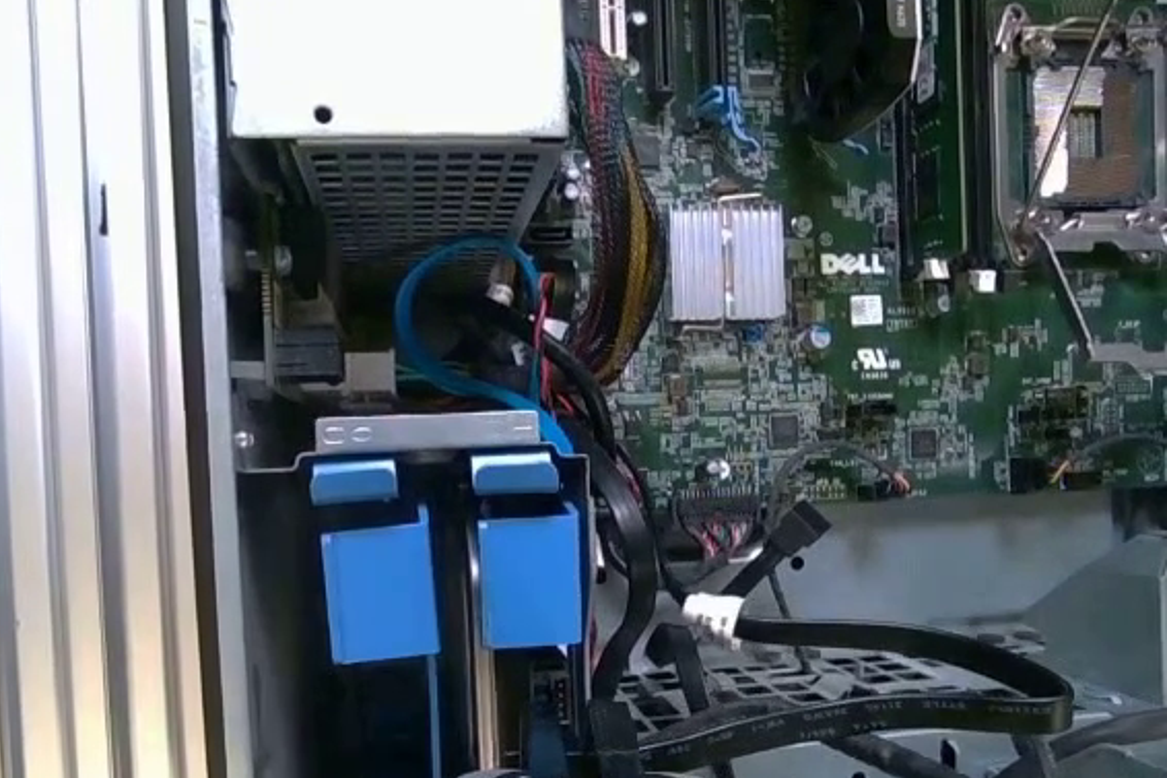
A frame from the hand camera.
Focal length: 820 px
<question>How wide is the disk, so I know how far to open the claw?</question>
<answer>0.8in</answer>
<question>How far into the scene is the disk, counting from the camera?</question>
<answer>6.4in</answer>
